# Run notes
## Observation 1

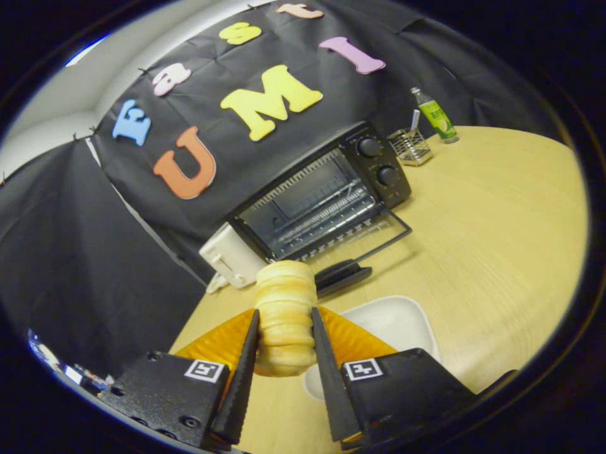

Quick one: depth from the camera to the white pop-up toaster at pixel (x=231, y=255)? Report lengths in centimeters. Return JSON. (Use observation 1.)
{"result_cm": 44.4}

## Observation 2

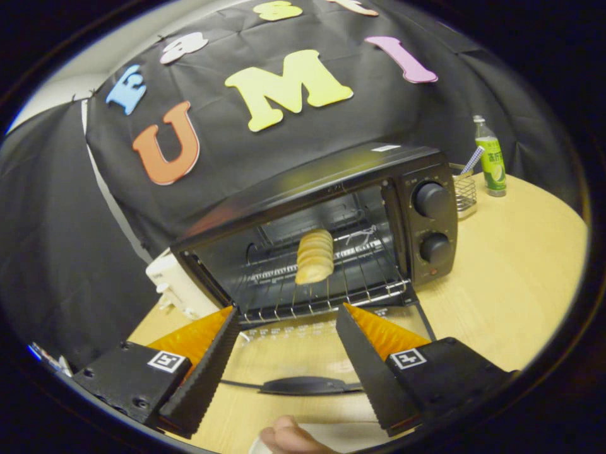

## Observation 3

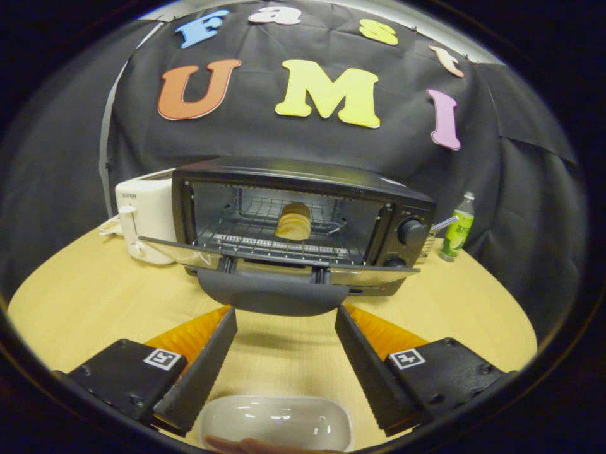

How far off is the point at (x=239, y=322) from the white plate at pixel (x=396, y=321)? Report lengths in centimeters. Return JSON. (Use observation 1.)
{"result_cm": 17.4}

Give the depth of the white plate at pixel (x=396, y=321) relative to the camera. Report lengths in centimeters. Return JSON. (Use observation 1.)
{"result_cm": 18.8}

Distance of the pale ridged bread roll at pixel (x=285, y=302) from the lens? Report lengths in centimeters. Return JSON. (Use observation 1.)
{"result_cm": 13.0}

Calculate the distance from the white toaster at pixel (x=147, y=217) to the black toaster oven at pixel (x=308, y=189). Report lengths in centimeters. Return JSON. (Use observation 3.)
{"result_cm": 26.9}

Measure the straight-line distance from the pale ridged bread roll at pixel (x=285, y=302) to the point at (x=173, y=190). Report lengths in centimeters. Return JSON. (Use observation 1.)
{"result_cm": 93.8}

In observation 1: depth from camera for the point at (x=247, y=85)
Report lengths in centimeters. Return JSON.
{"result_cm": 65.6}

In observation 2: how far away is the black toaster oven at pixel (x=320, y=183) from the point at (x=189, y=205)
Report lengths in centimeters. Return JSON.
{"result_cm": 65.1}

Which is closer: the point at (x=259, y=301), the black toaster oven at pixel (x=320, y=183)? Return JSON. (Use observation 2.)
{"result": "black toaster oven at pixel (x=320, y=183)"}

